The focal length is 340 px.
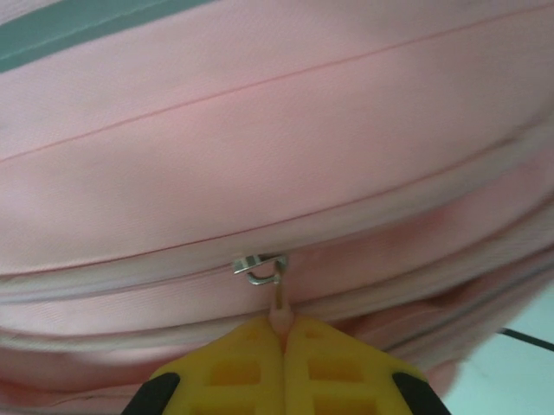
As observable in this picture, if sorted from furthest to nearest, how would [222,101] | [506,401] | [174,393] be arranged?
[506,401] > [222,101] > [174,393]

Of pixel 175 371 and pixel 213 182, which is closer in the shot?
pixel 175 371

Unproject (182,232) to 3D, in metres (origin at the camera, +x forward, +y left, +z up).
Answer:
(0.095, 0.026, -0.006)

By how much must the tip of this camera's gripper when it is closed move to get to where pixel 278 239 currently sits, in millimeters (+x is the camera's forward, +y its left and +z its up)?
(2, 2, 26)

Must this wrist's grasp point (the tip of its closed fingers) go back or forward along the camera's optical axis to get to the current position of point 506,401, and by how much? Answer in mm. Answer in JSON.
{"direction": "forward", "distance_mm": 84}

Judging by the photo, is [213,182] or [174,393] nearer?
[174,393]

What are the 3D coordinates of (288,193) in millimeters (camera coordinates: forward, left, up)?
(93, -3, 5)

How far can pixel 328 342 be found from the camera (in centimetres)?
7.5

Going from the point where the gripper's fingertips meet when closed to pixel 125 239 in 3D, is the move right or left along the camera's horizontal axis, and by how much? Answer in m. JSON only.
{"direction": "left", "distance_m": 0.044}

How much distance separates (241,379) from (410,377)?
1.30 inches

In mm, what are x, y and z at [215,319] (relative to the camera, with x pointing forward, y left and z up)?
(101, 18, -32)

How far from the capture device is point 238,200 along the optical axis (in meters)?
0.093

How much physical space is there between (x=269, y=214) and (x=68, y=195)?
0.055 m

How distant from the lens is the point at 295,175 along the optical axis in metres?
0.092

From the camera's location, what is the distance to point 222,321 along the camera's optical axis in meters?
0.101

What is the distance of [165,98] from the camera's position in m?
0.087

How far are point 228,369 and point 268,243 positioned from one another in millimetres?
35

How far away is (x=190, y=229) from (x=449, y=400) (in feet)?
0.553

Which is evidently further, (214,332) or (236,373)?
(214,332)

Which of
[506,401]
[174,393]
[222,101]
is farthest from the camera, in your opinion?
[506,401]

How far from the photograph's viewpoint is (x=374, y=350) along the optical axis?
71 mm

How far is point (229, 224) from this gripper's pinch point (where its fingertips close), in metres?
0.034

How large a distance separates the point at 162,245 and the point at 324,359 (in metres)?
0.053

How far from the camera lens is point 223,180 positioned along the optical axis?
0.300ft

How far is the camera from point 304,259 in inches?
3.87

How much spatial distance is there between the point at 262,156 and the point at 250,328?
44mm

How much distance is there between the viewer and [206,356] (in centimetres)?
7.0
